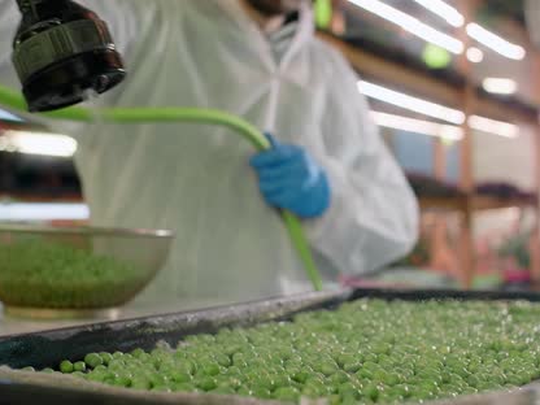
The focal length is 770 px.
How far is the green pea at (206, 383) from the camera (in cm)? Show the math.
Edges: (196, 385), (216, 385)
Actual size ≈ 2.1 cm
Size in the image = 216 - 196 = 20 px
Depth = focal length · actual size / size in the image = 770 · 2.1 / 20 = 80.8 cm
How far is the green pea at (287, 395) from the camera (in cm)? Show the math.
Edges: (275, 391), (300, 395)
Actual size ≈ 2.5 cm
Size in the image = √((300 - 275)² + (395 - 391)²) = 25 px
Depth = focal length · actual size / size in the image = 770 · 2.5 / 25 = 77.0 cm
